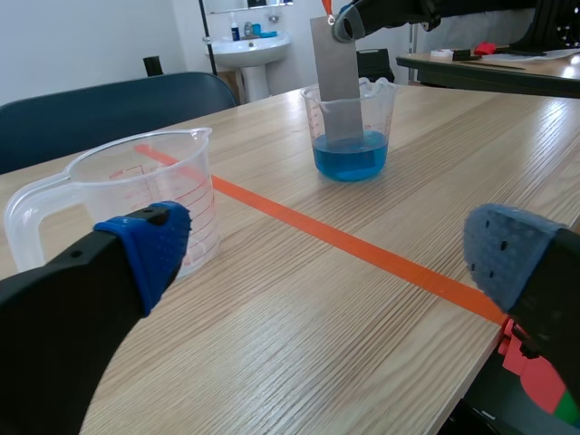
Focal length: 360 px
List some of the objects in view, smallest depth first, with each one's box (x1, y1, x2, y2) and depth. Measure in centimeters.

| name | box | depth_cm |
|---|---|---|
| red plastic object | [498, 320, 566, 414] | 18.1 |
| orange tape strip | [136, 146, 506, 325] | 21.2 |
| clear plastic measuring cup | [5, 129, 218, 276] | 26.5 |
| clear plastic measuring cup | [303, 79, 397, 181] | 35.1 |
| dark blue chair | [0, 72, 237, 173] | 58.1 |
| red plastic object | [474, 43, 497, 55] | 107.3 |
| white sink | [212, 33, 290, 102] | 219.4 |

